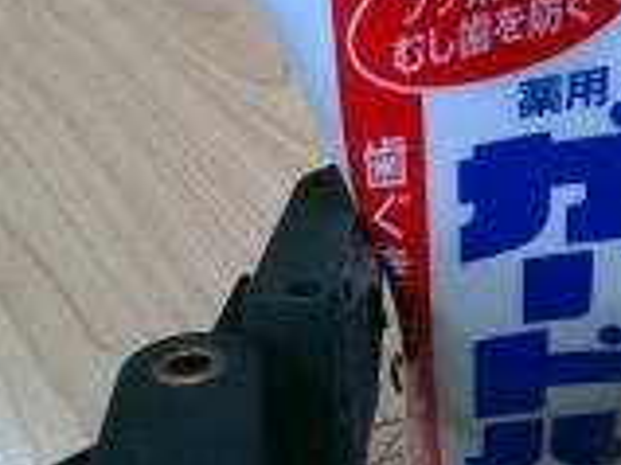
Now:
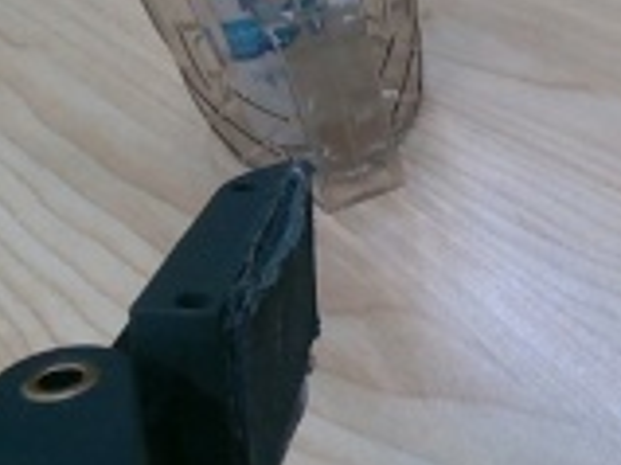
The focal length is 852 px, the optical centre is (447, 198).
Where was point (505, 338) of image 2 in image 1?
out of view
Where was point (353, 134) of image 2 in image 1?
out of view
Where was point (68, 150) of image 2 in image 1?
out of view
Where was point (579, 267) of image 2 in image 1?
out of view
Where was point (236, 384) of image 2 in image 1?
on the gripper
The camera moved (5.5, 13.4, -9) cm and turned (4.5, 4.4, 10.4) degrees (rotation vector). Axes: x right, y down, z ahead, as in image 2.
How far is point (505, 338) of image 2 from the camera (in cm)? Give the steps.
In image 1: out of view, so can't triangulate
Estimated depth ≈ 22.1 cm
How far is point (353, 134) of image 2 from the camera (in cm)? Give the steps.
In image 1: out of view, so can't triangulate
Estimated depth ≈ 23.9 cm
